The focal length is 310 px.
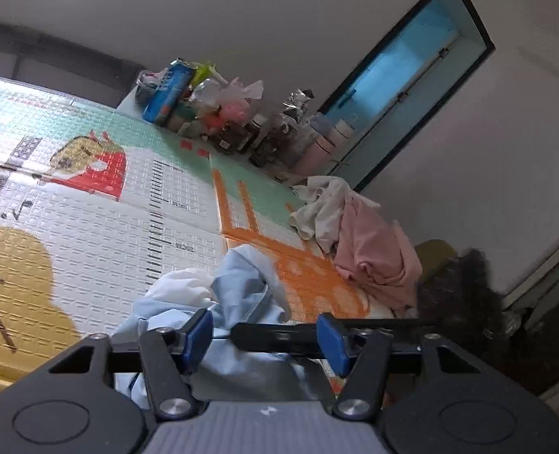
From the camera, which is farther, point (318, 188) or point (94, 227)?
point (318, 188)

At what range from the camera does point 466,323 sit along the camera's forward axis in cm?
17.0

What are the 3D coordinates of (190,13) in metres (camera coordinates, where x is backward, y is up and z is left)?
(-0.996, 0.897, 0.357)

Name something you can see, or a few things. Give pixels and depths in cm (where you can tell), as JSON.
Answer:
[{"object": "pink garment", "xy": [376, 248], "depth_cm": 68.3}, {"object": "blue door", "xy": [400, 85], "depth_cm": 189.5}, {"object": "crumpled light blue garment", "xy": [241, 281]}, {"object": "patterned play mat", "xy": [102, 219], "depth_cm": 35.0}]

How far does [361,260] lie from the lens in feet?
2.14

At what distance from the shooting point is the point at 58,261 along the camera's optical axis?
26.9 centimetres

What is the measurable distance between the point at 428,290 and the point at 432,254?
4.804ft

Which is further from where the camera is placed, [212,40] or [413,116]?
[413,116]

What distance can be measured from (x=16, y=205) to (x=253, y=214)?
0.44 meters

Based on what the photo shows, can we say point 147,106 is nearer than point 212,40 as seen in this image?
Yes

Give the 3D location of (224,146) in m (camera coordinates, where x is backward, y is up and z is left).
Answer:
(-0.741, 0.205, 0.138)

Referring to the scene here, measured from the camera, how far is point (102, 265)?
307 millimetres

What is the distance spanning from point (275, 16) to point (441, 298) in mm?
1356

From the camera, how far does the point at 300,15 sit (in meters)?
1.15

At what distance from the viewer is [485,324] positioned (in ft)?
0.54

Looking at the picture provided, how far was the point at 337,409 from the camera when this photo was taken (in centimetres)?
5.7

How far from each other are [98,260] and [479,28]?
2.41 meters

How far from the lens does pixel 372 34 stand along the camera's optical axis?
4.262ft
